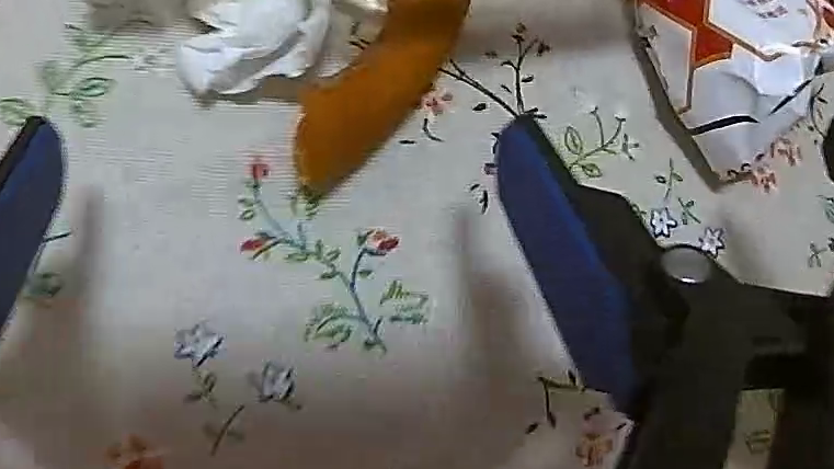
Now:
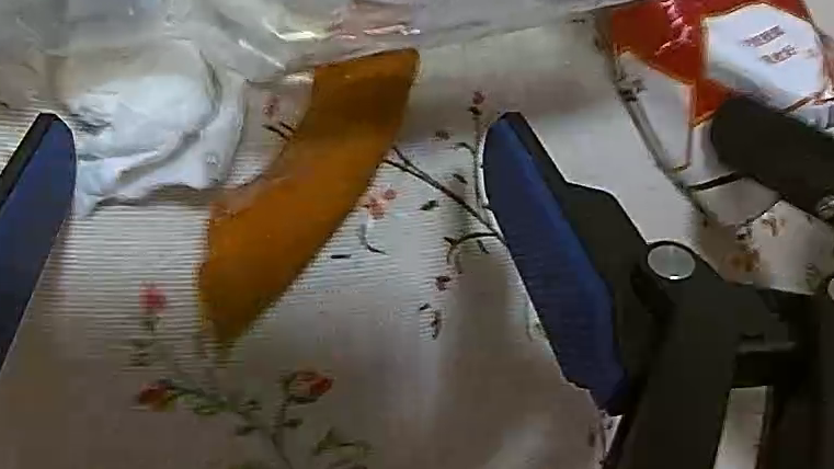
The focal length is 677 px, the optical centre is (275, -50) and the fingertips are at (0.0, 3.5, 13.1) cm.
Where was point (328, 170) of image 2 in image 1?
[398, 71]
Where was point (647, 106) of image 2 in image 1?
[658, 51]
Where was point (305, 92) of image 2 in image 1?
[381, 15]
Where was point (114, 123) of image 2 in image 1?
[237, 22]
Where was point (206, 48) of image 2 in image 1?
out of view
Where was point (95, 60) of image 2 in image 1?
out of view
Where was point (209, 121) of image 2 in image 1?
[306, 20]
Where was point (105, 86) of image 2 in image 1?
out of view
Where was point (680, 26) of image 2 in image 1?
out of view
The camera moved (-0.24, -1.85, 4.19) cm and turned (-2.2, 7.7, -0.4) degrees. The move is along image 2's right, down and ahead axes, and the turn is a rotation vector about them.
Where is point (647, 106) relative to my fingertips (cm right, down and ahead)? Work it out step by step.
Same point in image 1: (658, 51)
Lens distortion: too large to triangulate
Depth ≈ 14.8 cm
Right of the camera ≈ 9.3 cm
Down from the camera ≈ 3.9 cm
From the fingertips = (right, down, depth) - fingertips = (9.3, 3.9, 14.8) - (0.0, 3.5, 13.1) = (9.3, 0.4, 1.7) cm
Between the fingers? no
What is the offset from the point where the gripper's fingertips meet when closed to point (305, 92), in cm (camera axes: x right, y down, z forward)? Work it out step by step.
Same point in image 1: (381, 15)
Lens distortion: small
Corrected for the turn = (381, 15) rotated by (2.2, -7.7, 0.4) degrees = (289, -11)
Disparity in y = -11 - 92 = -103 px
Pixels from centre = -11 - (-50) = 39 px
Depth = (focal length · move down - pixels from centre · move ahead) / disparity = (677 · (-1.85) - 39 · 4.19) / (-103) = (-1252.45 - 163.41) / (-103) = -1415.86 / (-103) = 13.7 cm
Right of the camera = (x - centre x) · depth / focal length = (305 - 275) · 13.7 / 677 = 0.6 cm
Down from the camera = (y - centre y) · depth / focal length = (92 - (-50)) · 13.7 / 677 = 2.9 cm
From the fingertips = (right, down, depth) - fingertips = (0.6, 2.9, 13.7) - (0.0, 3.5, 13.1) = (0.6, -0.6, 0.6) cm
Between the fingers? maybe
